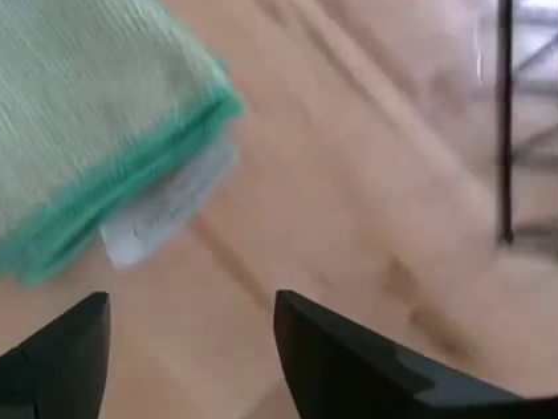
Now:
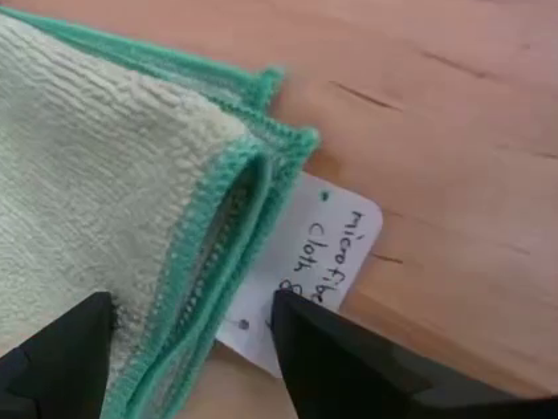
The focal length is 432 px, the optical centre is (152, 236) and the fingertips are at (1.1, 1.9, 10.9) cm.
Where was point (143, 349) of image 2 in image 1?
[74, 187]
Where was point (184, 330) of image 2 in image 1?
[103, 193]
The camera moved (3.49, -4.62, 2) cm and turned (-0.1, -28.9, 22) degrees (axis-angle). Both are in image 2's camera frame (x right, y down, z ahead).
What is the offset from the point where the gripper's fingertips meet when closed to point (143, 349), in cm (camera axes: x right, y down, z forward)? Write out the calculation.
Match in image 1: (74, 187)
Lens distortion: small
Without the rotation = (74, 187) rotated by (0.1, 28.9, -22) degrees = (278, 176)
Disparity in y = 176 − 349 = -173 px
Pixels from centre = 176 − 236 = -60 px
Depth = (focal length × move down − pixels from centre × move ahead) / disparity = (432 × (-4.62) − (-60) × 2) / (-173) = (-1995.84 − (-120)) / (-173) = -1875.84 / (-173) = 10.8 cm
Right of the camera = (x − centre x) × depth / focal length = (143 − 152) × 10.8 / 432 = -0.2 cm
Down from the camera = (y − centre y) × depth / focal length = (349 − 236) × 10.8 / 432 = 2.8 cm
Offset = (right, down, depth) − fingertips = (-0.2, 2.8, 10.8) − (1.1, 1.9, 10.9) = (-1.3, 0.9, -0.1) cm
Would the fingertips close on that exact spot? yes
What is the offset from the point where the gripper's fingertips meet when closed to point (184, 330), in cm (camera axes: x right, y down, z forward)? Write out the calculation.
Match in image 1: (103, 193)
Lens distortion: small
Without the rotation = (103, 193) rotated by (0.1, 28.9, -22) degrees = (310, 168)
Disparity in y = 168 − 330 = -162 px
Pixels from centre = 168 − 236 = -68 px
Depth = (focal length × move down − pixels from centre × move ahead) / disparity = (432 × (-4.62) − (-68) × 2) / (-162) = (-1995.84 − (-136)) / (-162) = -1859.84 / (-162) = 11.5 cm
Right of the camera = (x − centre x) × depth / focal length = (184 − 152) × 11.5 / 432 = 0.9 cm
Down from the camera = (y − centre y) × depth / focal length = (330 − 236) × 11.5 / 432 = 2.5 cm
Offset = (right, down, depth) − fingertips = (0.9, 2.5, 11.5) − (1.1, 1.9, 10.9) = (-0.2, 0.6, 0.6) cm
Would the fingertips close on that exact spot? yes
